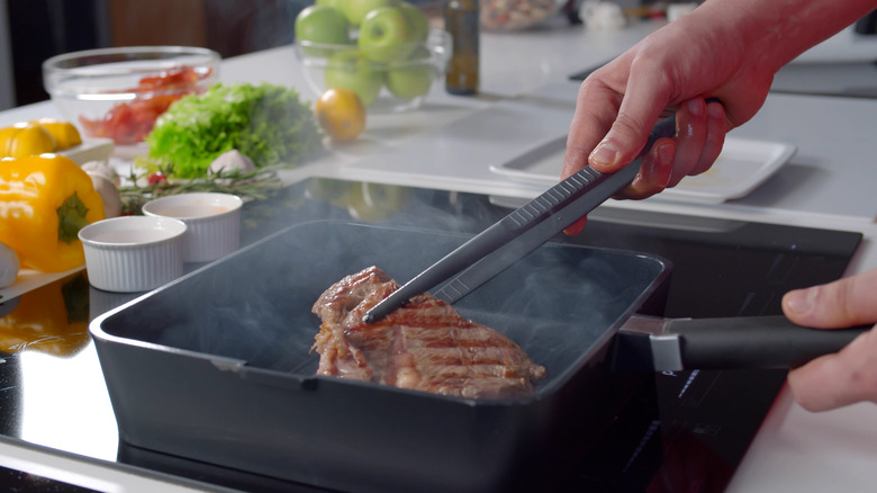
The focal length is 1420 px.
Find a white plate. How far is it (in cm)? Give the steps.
Pixel: (702, 187)
Edge pixels: (490, 169), (785, 162)
Size in the image = √((785 − 490)² + (169 − 162)²) = 295 px
True size ≈ 26.8 cm
Distance = focal length × true size ÷ size in the image = 1420 × 26.8 ÷ 295 = 129.0 cm
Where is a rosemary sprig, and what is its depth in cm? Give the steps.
Pixel: (208, 182)
Edge pixels: (119, 190), (280, 180)
Size in the image = √((280 − 119)² + (190 − 180)²) = 161 px
True size ≈ 13.9 cm
Distance = focal length × true size ÷ size in the image = 1420 × 13.9 ÷ 161 = 122.6 cm
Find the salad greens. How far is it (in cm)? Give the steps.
Pixel: (235, 126)
Edge pixels: (145, 140), (316, 122)
Size in the image = √((316 − 145)² + (140 − 122)²) = 172 px
True size ≈ 16.0 cm
Distance = focal length × true size ÷ size in the image = 1420 × 16.0 ÷ 172 = 132.1 cm
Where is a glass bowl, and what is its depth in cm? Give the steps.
Pixel: (126, 87)
Edge pixels: (52, 100), (218, 71)
Size in the image = √((218 − 52)² + (100 − 71)²) = 169 px
True size ≈ 17.0 cm
Distance = focal length × true size ÷ size in the image = 1420 × 17.0 ÷ 169 = 142.8 cm
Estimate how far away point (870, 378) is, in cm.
81.6
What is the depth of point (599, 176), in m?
0.948
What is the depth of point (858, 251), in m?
1.106
